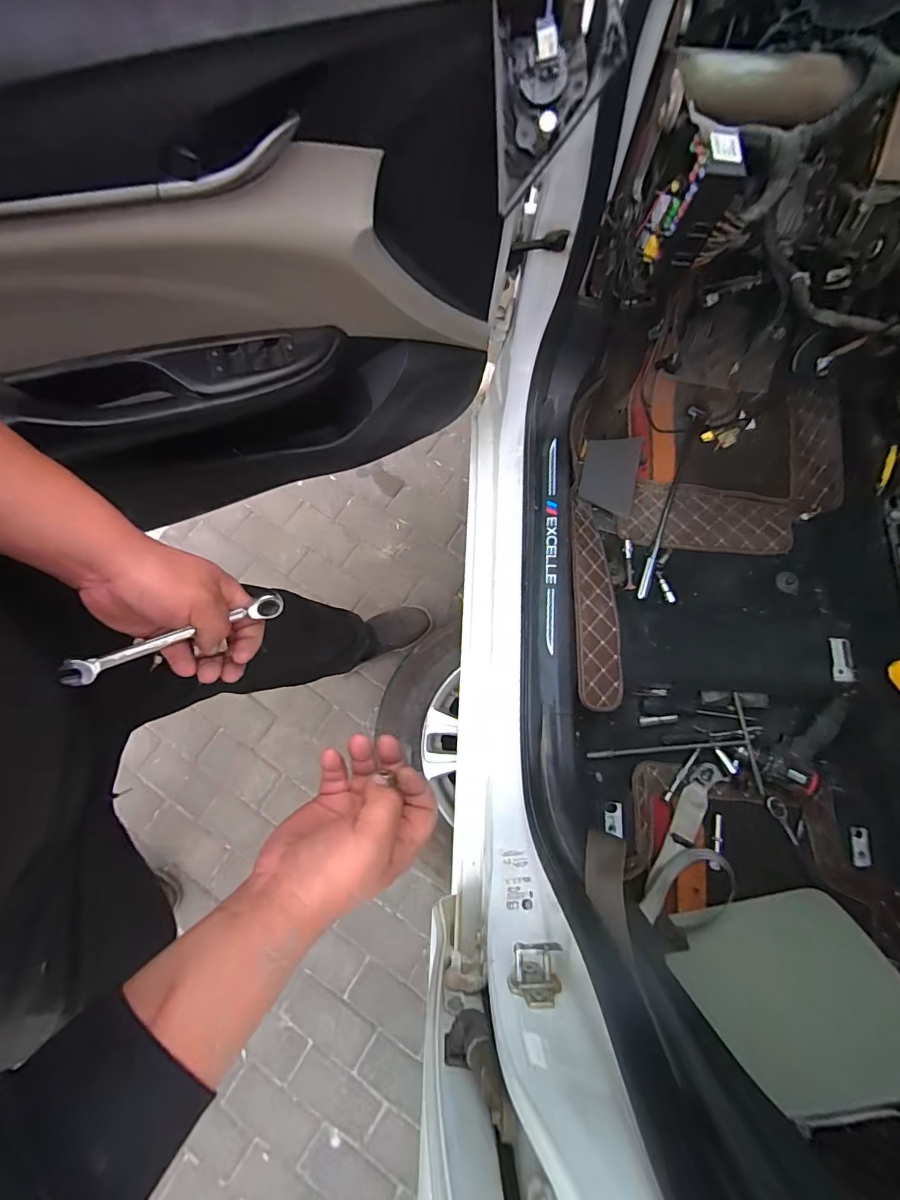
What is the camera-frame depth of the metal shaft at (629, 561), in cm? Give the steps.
Edge pixels: (627, 538), (629, 591)
Actual span parallel to the image plane ~ 10.8 cm
Span in the image = sqrt((629 - 627)**2 + (591 - 538)**2) = 53 px
Focal length ~ 470 px
Distance = focal length * actual span / span in the image = 470 * 10.8 / 53 = 95.8 cm
